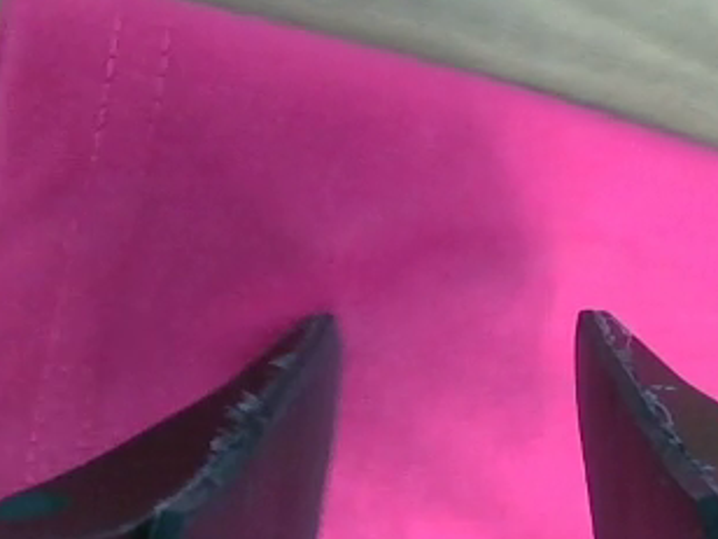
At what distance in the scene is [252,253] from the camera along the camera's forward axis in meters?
0.151

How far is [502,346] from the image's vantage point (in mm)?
169

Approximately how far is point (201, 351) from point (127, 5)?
5.5 centimetres

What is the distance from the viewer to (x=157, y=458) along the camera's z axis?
0.296 ft

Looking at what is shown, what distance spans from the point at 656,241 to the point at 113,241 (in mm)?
101

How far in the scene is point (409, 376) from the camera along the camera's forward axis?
16.6cm

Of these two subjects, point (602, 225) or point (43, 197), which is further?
point (602, 225)

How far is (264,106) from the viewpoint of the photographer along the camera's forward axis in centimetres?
14.3

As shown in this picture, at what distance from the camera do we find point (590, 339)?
130 mm

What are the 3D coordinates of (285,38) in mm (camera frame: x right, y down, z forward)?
(-11, -37, 143)

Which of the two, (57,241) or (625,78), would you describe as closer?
(57,241)

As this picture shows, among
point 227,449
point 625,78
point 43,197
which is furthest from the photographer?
point 625,78

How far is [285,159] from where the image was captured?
14.6cm

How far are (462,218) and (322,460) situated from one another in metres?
0.049

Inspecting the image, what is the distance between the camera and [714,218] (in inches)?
6.99

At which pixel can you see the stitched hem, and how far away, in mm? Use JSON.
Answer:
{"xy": [131, 78], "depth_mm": 138}

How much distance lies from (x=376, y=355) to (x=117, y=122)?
0.059 meters

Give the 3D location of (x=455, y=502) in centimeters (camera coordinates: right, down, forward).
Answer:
(1.9, 4.4, 17.5)
